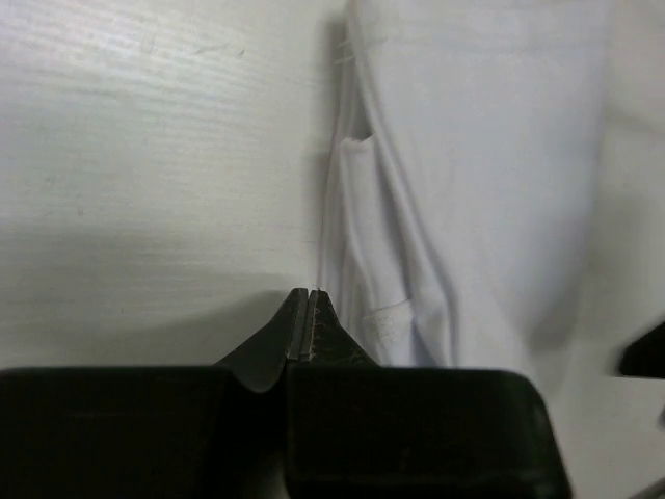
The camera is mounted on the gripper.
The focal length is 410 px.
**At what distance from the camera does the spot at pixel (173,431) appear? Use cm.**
It's about 3.2 centimeters away.

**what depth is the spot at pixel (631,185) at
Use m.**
Approximately 0.289 meters.

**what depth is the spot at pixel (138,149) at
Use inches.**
About 5.1 inches.

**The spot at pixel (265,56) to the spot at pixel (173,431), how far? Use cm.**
The distance is about 13.9 centimeters.

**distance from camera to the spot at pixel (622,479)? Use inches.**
Approximately 15.2 inches.

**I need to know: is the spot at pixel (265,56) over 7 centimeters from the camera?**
yep

